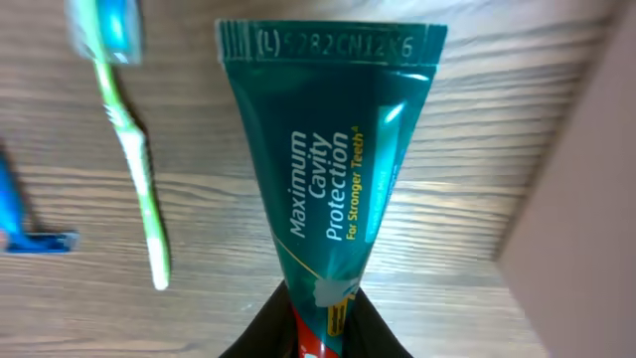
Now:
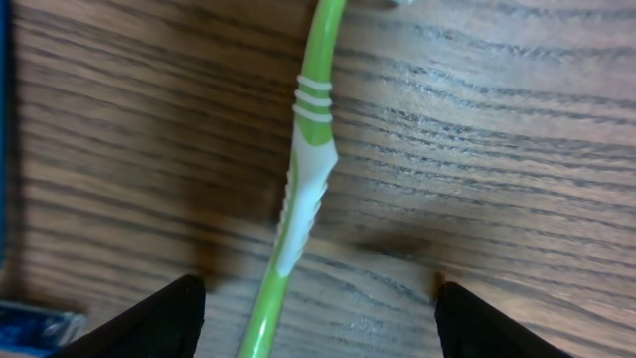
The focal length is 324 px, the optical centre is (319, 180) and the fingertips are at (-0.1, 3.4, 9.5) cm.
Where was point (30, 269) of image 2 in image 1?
[39, 216]
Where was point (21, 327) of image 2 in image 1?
[46, 241]
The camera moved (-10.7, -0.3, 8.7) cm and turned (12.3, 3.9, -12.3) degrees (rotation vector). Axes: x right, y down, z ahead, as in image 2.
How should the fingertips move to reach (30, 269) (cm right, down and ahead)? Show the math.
In image 1: (39, 216)
Lens distortion: small
Without the rotation = (39, 216) rotated by (-12.3, -3.9, 12.3) degrees = (-20, 223)
Disparity in x = -20 − 30 = -50 px
Pixels from centre = -20 − 319 = -339 px
Depth = (focal length × move right − pixels from centre × move ahead) / disparity = (324 × (-10.7) − (-339) × 8.7) / (-50) = (-3466.8 − (-2949.3)) / (-50) = -517.5 / (-50) = 10.3 cm
Right of the camera = (x − centre x) × depth / focal length = (30 − 319) × 10.3 / 324 = -9.2 cm
Down from the camera = (y − centre y) × depth / focal length = (269 − 180) × 10.3 / 324 = 2.8 cm
Offset = (right, down, depth) − fingertips = (-9.2, 2.8, 10.3) − (-0.1, 3.4, 9.5) = (-9.1, -0.6, 0.8) cm
Between the fingers? no
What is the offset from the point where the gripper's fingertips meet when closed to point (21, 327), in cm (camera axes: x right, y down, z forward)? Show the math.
In image 1: (46, 241)
Lens distortion: small
Without the rotation = (46, 241) rotated by (-12.3, -3.9, 12.3) degrees = (-24, 252)
Disparity in y = 252 − 327 = -75 px
Pixels from centre = 252 − 180 = 72 px
Depth = (focal length × move down − pixels from centre × move ahead) / disparity = (324 × (-0.3) − 72 × 8.7) / (-75) = (-97.2 − 626.4) / (-75) = -723.6 / (-75) = 9.6 cm
Right of the camera = (x − centre x) × depth / focal length = (21 − 319) × 9.6 / 324 = -8.8 cm
Down from the camera = (y − centre y) × depth / focal length = (327 − 180) × 9.6 / 324 = 4.4 cm
Offset = (right, down, depth) − fingertips = (-8.8, 4.4, 9.6) − (-0.1, 3.4, 9.5) = (-8.7, 1.0, 0.1) cm
Between the fingers? no
